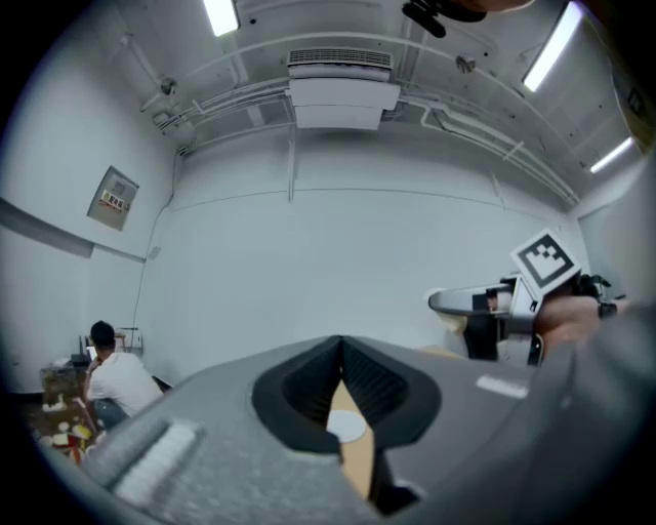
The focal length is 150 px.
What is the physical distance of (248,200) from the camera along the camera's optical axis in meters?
1.270

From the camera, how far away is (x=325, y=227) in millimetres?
1195

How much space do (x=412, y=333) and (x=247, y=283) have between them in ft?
4.263

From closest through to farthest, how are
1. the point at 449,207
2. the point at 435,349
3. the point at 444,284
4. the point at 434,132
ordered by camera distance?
1. the point at 435,349
2. the point at 444,284
3. the point at 449,207
4. the point at 434,132

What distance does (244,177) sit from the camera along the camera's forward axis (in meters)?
1.331

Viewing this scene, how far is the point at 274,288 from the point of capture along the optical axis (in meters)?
1.093

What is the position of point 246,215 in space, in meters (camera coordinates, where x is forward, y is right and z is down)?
(1.236, -0.753, -0.402)

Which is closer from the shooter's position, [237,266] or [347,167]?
[237,266]

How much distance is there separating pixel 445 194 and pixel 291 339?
1.885 m

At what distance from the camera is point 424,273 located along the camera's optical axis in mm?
1101

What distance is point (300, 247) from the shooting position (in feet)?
3.809

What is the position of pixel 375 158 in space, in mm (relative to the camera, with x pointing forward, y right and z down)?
(1367, 441, -1043)

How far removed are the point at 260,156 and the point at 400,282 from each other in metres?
1.830

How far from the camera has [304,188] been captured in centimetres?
128.1

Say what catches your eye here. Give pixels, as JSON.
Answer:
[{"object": "plate", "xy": [349, 428]}]

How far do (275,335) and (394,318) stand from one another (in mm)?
865

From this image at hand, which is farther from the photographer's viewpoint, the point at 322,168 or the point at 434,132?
the point at 434,132

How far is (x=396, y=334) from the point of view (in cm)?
100.7
